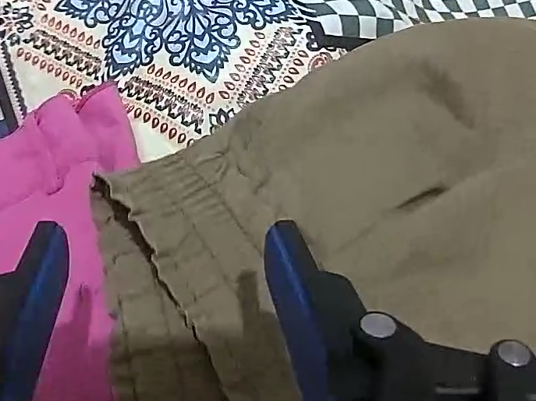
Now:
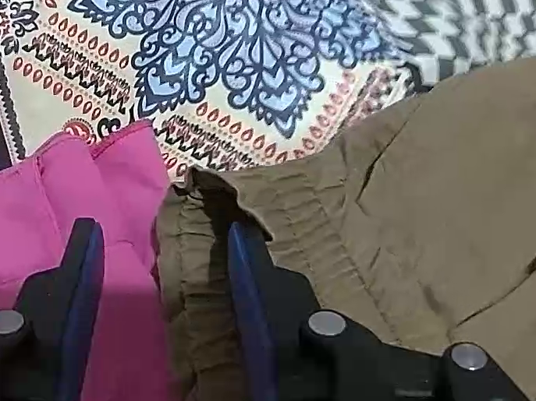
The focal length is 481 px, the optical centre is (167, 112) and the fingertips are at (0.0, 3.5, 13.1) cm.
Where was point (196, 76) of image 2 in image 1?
[146, 47]
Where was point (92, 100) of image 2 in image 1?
[76, 74]
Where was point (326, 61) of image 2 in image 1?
[241, 26]
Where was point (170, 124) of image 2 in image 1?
[130, 83]
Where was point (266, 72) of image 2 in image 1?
[196, 38]
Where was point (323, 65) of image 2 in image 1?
[239, 29]
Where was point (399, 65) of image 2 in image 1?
[301, 22]
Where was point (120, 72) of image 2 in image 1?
[94, 51]
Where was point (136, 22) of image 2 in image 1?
[104, 14]
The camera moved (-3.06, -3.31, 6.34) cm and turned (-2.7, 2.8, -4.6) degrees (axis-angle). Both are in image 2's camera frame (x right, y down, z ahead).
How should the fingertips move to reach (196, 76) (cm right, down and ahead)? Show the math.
Match in image 1: (146, 47)
Lens distortion: small
Without the rotation = (146, 47) rotated by (2.7, -2.8, 4.6) degrees = (128, 21)
Shift in x = 128 - 196 = -68 px
Pixels from centre = 128 - 167 = -39 px
Depth = (focal length × move right - pixels from centre × move ahead) / shift = (481 × (-3.06) - (-39) × 6.34) / (-68) = (-1471.86 - (-247.26)) / (-68) = -1224.6 / (-68) = 18.0 cm
Right of the camera = (x - centre x) × depth / focal length = (196 - 167) × 18.0 / 481 = 1.1 cm
Down from the camera = (y - centre y) × depth / focal length = (76 - 112) × 18.0 / 481 = -1.3 cm
From the fingertips = (right, down, depth) - fingertips = (1.1, -1.3, 18.0) - (0.0, 3.5, 13.1) = (1.1, -4.8, 4.9) cm
Would the fingertips close on that exact spot? no
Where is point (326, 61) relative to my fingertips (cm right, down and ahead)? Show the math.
Match in image 1: (241, 26)
Lens distortion: small
Without the rotation = (241, 26) rotated by (2.7, -2.8, 4.6) degrees = (225, 8)
Shift in x = 225 - 326 = -101 px
Pixels from centre = 225 - 167 = 58 px
Depth = (focal length × move right - pixels from centre × move ahead) / shift = (481 × (-3.06) - 58 × 6.34) / (-101) = (-1471.86 - 367.72) / (-101) = -1839.58 / (-101) = 18.2 cm
Right of the camera ≈ 6.3 cm
Down from the camera ≈ -2.0 cm
From the fingertips = (right, down, depth) - fingertips = (6.3, -2.0, 18.2) - (0.0, 3.5, 13.1) = (6.3, -5.5, 5.1) cm
Would the fingertips close on that exact spot? no
